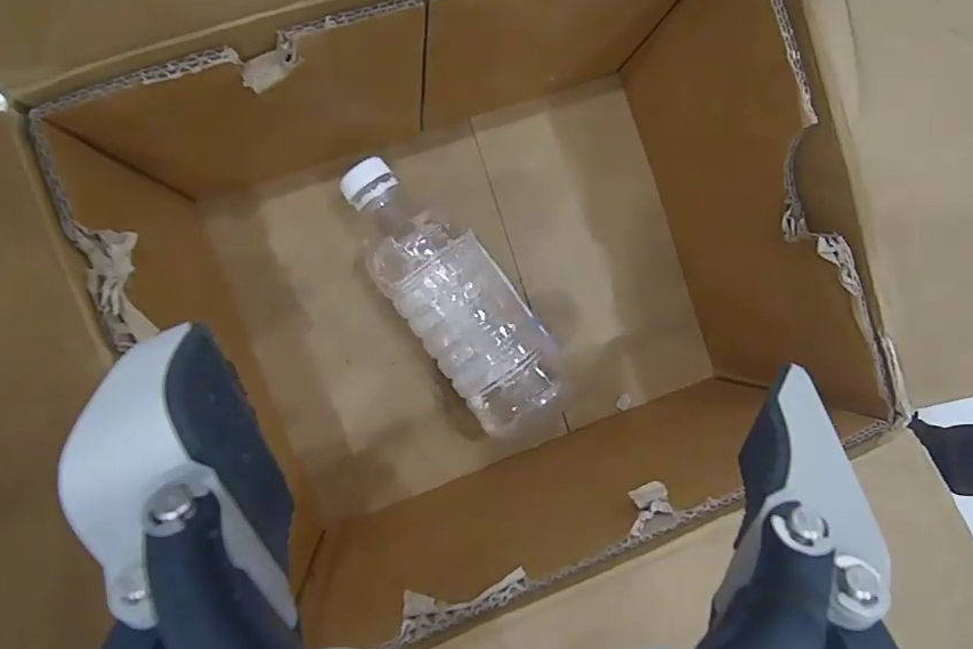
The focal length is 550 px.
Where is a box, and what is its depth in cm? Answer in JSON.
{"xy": [869, 137], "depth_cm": 22.6}
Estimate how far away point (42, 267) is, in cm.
17.1
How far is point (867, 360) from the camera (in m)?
0.247
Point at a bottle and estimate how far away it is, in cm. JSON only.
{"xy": [444, 284], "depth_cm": 31.0}
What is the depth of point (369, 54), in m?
0.227
